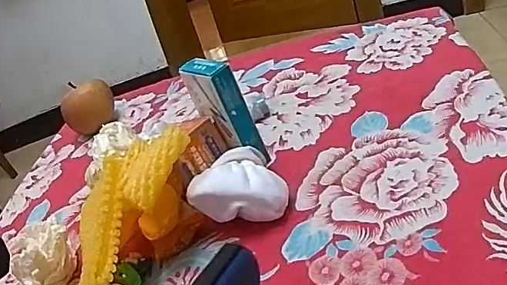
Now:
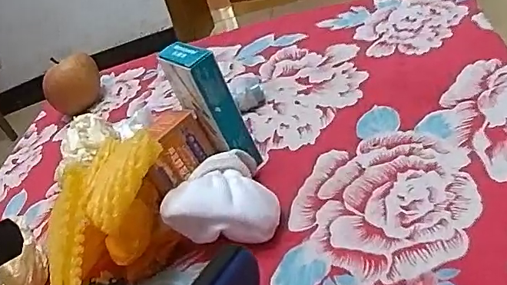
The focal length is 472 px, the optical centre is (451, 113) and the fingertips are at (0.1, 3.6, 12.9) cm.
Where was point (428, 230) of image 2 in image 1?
[413, 202]
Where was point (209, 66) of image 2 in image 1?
[226, 76]
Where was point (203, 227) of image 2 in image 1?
[224, 205]
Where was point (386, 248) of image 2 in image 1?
[378, 218]
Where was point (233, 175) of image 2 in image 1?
[248, 164]
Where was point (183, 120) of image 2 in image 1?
[202, 124]
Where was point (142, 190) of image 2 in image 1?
[171, 176]
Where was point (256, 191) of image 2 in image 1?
[268, 177]
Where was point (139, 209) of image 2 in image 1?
[169, 192]
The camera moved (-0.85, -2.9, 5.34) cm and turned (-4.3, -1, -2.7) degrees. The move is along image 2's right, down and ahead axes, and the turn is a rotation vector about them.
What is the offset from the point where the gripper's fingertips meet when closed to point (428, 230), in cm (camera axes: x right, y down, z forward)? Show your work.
Match in image 1: (413, 202)
Lens distortion: small
With the camera's turn undone = (413, 202) rotated by (4.3, 1, 2.7) degrees = (418, 164)
Disparity in y = 164 - 230 = -66 px
Pixels from centre = 164 - 113 = 51 px
Depth = (focal length * move down - pixels from centre * move ahead) / disparity = (472 * (-2.9) - 51 * 5.34) / (-66) = (-1368.8 - 272.34) / (-66) = -1641.14 / (-66) = 24.9 cm
Right of the camera ≈ -1.2 cm
Down from the camera ≈ 6.3 cm
From the fingertips = (right, down, depth) - fingertips = (-1.2, 6.3, 24.9) - (0.1, 3.6, 12.9) = (-1.3, 2.7, 12.0) cm
Between the fingers? no
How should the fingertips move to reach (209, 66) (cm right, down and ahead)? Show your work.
Match in image 1: (226, 76)
Lens distortion: large, but it mostly cancels out here
With the camera's turn undone = (226, 76) rotated by (4.3, 1, 2.7) degrees = (237, 30)
Disparity in y = 30 - 66 = -36 px
Pixels from centre = 30 - 113 = -83 px
Depth = (focal length * move down - pixels from centre * move ahead) / disparity = (472 * (-2.9) - (-83) * 5.34) / (-36) = (-1368.8 - (-443.22)) / (-36) = -925.58 / (-36) = 25.7 cm
Right of the camera ≈ -14.5 cm
Down from the camera ≈ -2.8 cm
From the fingertips = (right, down, depth) - fingertips = (-14.5, -2.8, 25.7) - (0.1, 3.6, 12.9) = (-14.6, -6.4, 12.8) cm
Between the fingers? no
